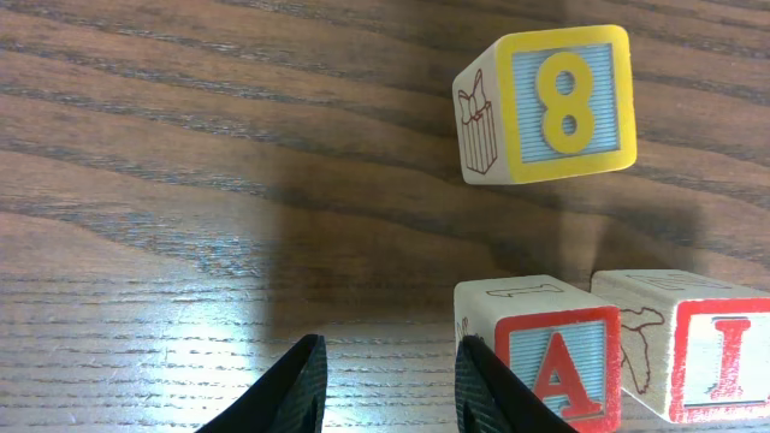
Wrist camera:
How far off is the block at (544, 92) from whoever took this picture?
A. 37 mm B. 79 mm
B. 79 mm
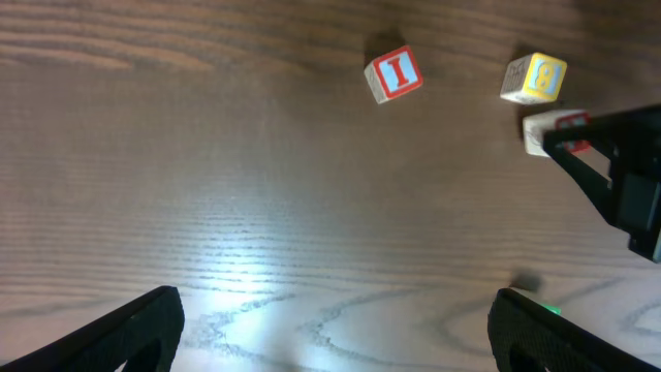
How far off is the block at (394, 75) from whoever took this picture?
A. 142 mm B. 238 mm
B. 238 mm
